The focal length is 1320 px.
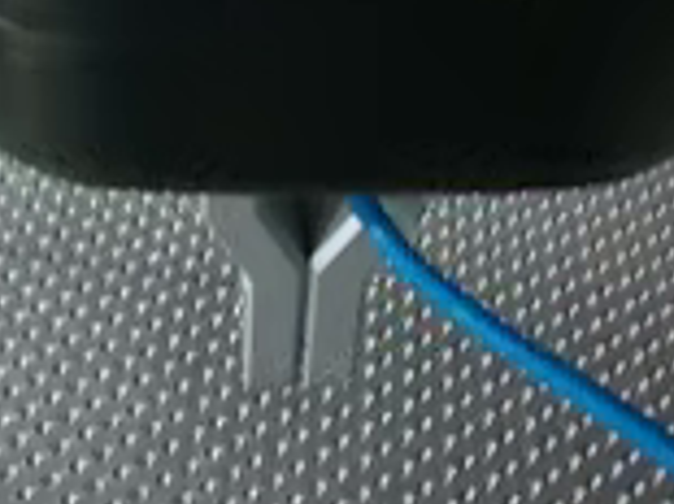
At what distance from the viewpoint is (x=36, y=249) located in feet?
2.290

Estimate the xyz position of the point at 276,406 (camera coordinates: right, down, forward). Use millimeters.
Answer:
(-29, 75, 640)

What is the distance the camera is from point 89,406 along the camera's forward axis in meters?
0.620

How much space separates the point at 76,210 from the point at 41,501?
0.206 metres

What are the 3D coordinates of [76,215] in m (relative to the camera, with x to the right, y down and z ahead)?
(-0.145, -0.021, 0.726)

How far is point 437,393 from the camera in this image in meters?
0.665

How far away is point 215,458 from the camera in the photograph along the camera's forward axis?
2.002ft

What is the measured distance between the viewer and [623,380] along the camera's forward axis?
2.278 feet

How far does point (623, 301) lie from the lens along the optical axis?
0.743m

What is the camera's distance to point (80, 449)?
1.964ft

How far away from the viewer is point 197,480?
597 millimetres

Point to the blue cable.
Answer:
(658, 445)

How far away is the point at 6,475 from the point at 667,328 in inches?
14.29

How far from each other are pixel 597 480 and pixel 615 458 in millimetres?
19
